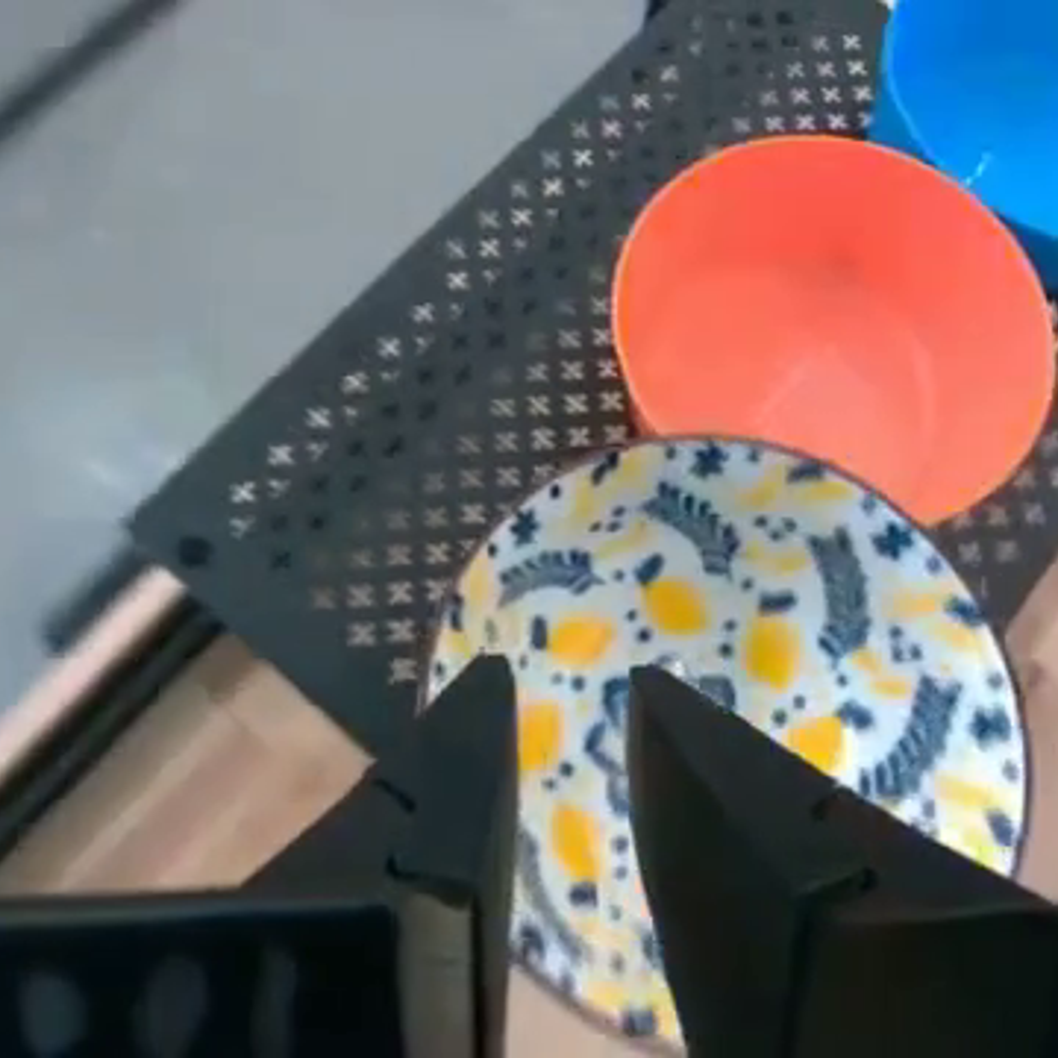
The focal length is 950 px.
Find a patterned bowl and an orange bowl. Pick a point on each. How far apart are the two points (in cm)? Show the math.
Patterned bowl: at (706, 559), depth ≈ 22.4 cm
Orange bowl: at (830, 310), depth ≈ 29.6 cm
Gap in the image plane ≈ 9.4 cm
Depth gap = 29.6 − 22.4 = 7.2 cm
Distance = √(gap in the image plane² + depth gap²) = √(9.4² + 7.2²) = 11.8 cm
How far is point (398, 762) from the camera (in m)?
0.078
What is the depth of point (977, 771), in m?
0.190
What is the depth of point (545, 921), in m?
0.184
